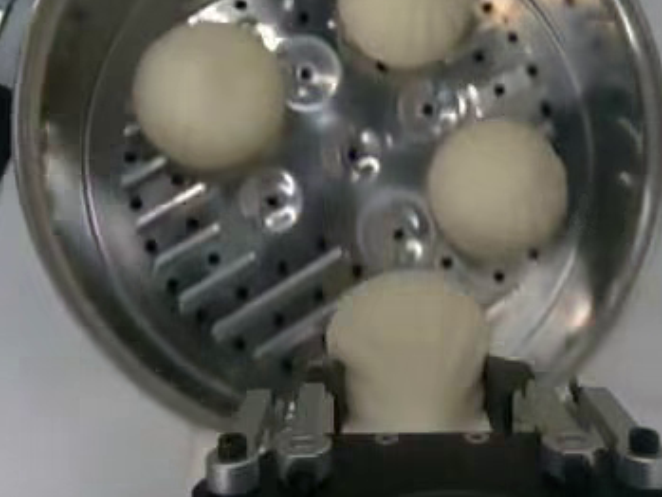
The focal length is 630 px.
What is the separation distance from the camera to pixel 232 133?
1.012ft

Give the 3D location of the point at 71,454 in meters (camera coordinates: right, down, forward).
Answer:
(-0.189, 0.150, 0.478)

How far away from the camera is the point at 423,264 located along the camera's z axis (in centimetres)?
34.1

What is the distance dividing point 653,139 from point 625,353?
0.896ft

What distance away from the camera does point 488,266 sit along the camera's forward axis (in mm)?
341

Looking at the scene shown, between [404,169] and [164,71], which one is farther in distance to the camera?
[404,169]

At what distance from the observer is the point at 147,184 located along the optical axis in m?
0.34

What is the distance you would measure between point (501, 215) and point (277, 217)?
4.66 inches

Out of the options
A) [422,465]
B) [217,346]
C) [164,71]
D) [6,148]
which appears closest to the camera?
[422,465]

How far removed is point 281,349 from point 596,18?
239 mm

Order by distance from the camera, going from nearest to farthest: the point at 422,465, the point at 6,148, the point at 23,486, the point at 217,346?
the point at 422,465
the point at 217,346
the point at 23,486
the point at 6,148

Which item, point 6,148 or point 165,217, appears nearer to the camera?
point 165,217

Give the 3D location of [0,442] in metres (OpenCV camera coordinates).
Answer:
(-0.238, 0.140, 0.477)

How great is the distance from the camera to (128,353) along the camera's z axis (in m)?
0.27

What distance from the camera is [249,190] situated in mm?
340

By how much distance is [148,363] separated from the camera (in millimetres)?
279

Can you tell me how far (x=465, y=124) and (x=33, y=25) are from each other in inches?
8.15

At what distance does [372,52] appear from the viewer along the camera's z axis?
1.102 feet

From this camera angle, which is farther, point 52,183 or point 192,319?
point 192,319

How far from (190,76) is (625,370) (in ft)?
1.34

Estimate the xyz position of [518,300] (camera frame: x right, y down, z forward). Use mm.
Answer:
(104, 29, 338)

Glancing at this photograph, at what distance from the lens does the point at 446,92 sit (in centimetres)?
34.6

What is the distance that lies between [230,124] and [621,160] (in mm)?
195
